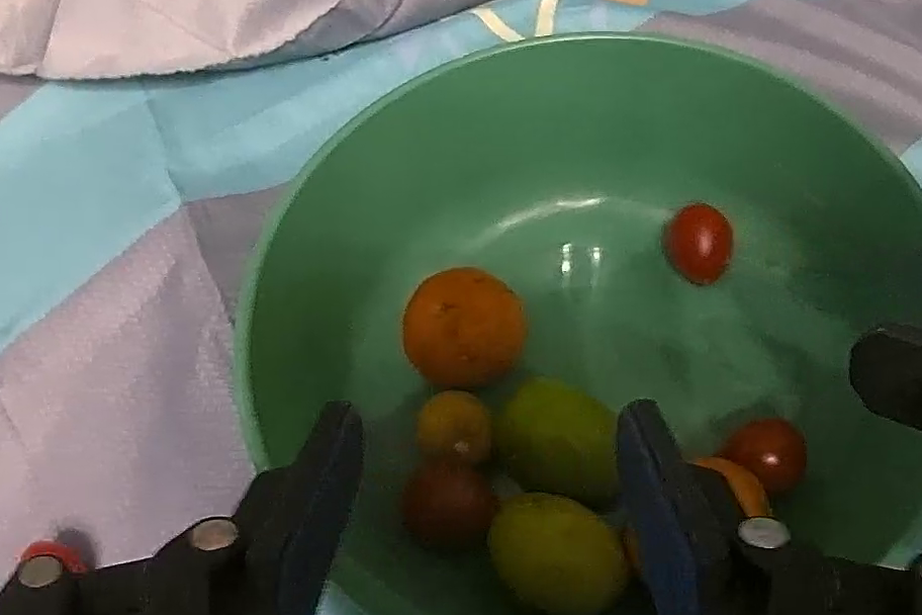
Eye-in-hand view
How wide do my fingers need to spread to hold the small yellow fruit at <451, 425> in cm? Reply in plain English. Answer: Maybe 2.4 cm.
Out of the small yellow fruit at <451, 425> and the green bowl, which one is the farther away? Reply in plain English. Answer: The green bowl is deeper.
How wide is the small red tomato at <699, 238> from the gripper's point of view in cm? Reply in plain English. Answer: 2.7 cm wide.
